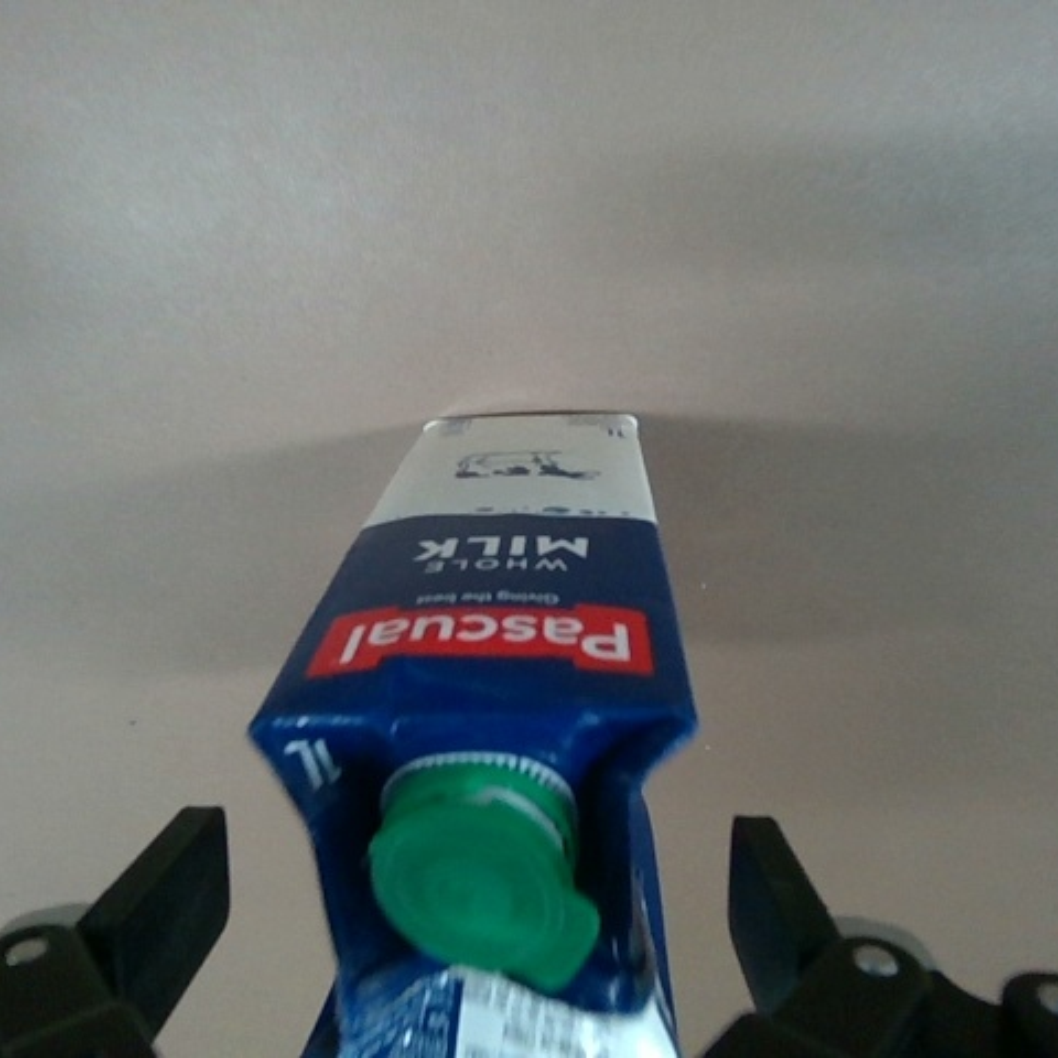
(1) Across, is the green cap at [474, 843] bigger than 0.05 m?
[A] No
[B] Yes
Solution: [A] No
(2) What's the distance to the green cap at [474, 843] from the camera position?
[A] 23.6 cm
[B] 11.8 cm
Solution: [B] 11.8 cm
